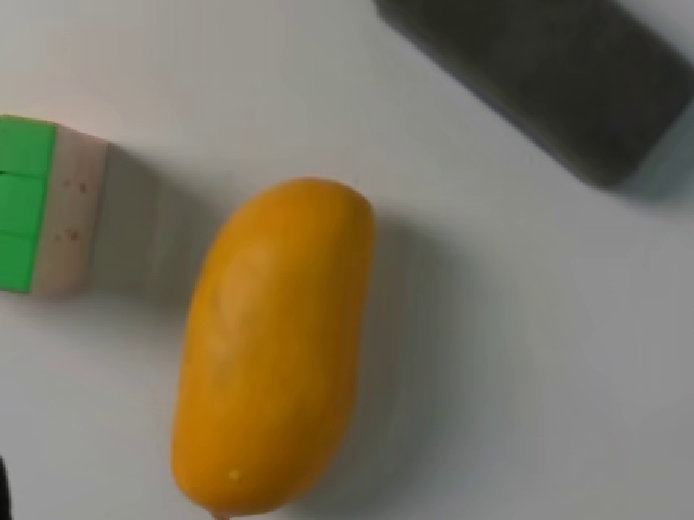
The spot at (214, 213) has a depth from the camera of 0.369 meters.
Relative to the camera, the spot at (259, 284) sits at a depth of 0.316 meters.
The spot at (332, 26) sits 0.368 meters from the camera.
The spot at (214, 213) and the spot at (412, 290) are 0.085 meters apart.
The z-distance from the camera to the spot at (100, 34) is 0.364 meters.
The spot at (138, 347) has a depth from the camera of 0.370 meters.
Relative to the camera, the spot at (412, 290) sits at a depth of 0.370 meters.
